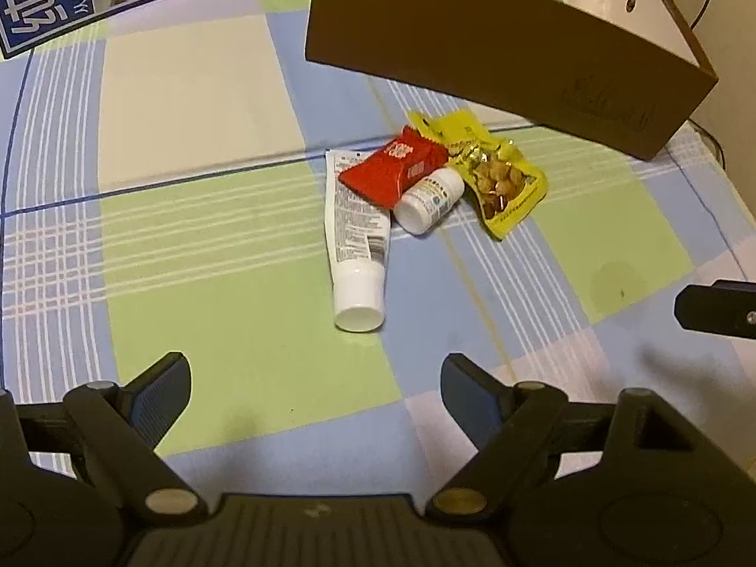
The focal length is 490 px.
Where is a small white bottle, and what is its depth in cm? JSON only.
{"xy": [433, 196], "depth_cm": 30.4}
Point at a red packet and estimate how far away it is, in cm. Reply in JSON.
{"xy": [407, 157], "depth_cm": 30.6}
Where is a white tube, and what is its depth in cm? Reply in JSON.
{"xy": [356, 226], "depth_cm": 30.2}
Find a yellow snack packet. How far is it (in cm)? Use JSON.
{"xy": [506, 187], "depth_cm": 33.0}
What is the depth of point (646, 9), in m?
0.405
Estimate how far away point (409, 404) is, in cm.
25.8
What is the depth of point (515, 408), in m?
0.096
